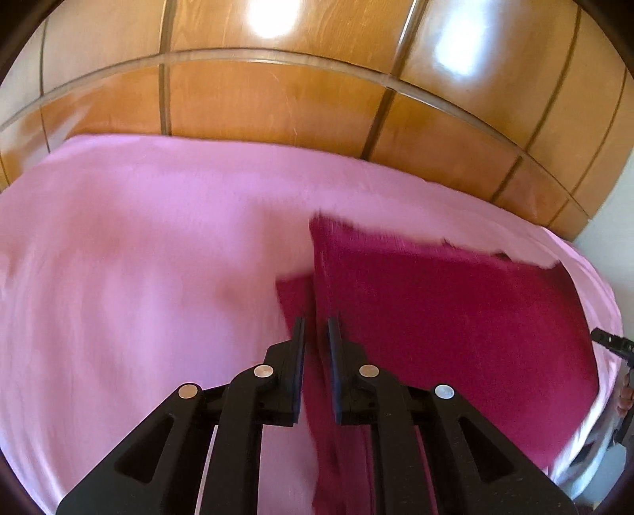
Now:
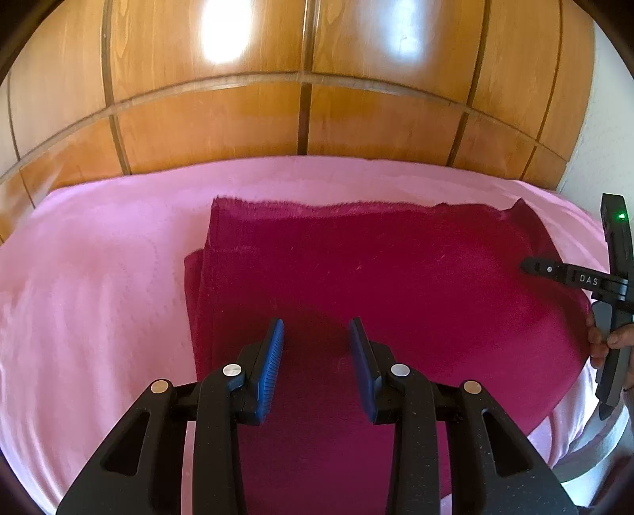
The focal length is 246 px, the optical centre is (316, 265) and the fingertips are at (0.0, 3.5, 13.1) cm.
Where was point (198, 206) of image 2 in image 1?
[268, 200]
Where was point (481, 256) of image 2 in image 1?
[537, 314]
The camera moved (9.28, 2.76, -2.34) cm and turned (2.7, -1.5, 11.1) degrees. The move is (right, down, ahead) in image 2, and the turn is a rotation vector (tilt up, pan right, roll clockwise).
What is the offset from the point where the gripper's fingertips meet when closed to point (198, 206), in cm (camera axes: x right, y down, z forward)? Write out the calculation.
In image 1: (268, 200)
Lens distortion: too large to triangulate
Depth ≈ 27.4 cm
Right of the camera ≈ -14.6 cm
Down from the camera ≈ -7.3 cm
From the fingertips = (right, down, depth) - fingertips = (-14.6, -7.3, 27.4) - (0.0, 3.5, 13.1) = (-14.6, -10.8, 14.3) cm
Would closing now pinch that exact spot? no
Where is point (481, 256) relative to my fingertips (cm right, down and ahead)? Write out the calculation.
In image 1: (537, 314)
Lens distortion: too large to triangulate
Depth ≈ 20.0 cm
Right of the camera ≈ 16.1 cm
Down from the camera ≈ -0.9 cm
From the fingertips = (right, down, depth) - fingertips = (16.1, -0.9, 20.0) - (0.0, 3.5, 13.1) = (16.1, -4.4, 6.9) cm
Would closing now pinch that exact spot? no
